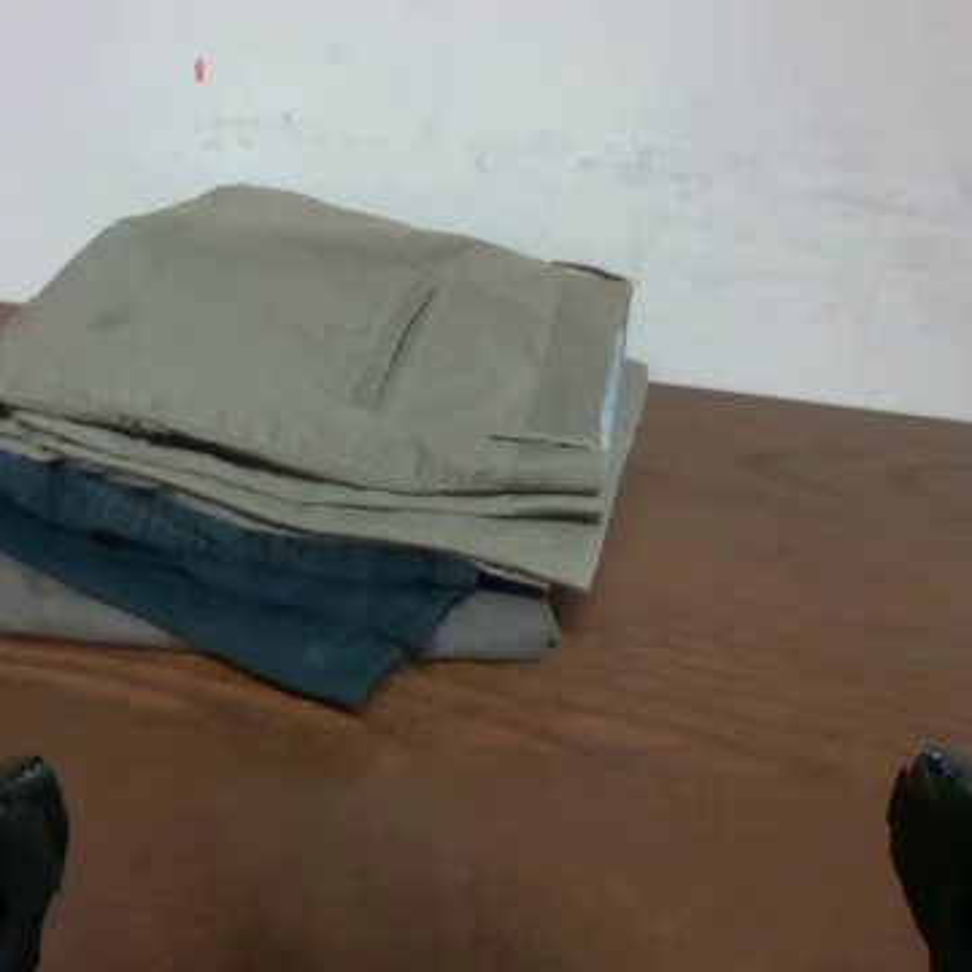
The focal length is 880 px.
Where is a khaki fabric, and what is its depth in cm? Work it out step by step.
Pixel: (371, 360)
Endpoints: (29, 303), (601, 402)
Size in pixels = √((601 - 29)² + (402 - 303)²) = 581 px
Real size ≈ 26.2 cm
Distance = focal length × real size / size in pixels = 880 × 26.2 / 581 = 39.7 cm
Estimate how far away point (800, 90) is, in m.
0.520
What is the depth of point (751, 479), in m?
0.517
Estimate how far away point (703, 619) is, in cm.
40.0
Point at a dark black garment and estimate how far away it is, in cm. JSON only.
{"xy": [303, 608], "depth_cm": 33.7}
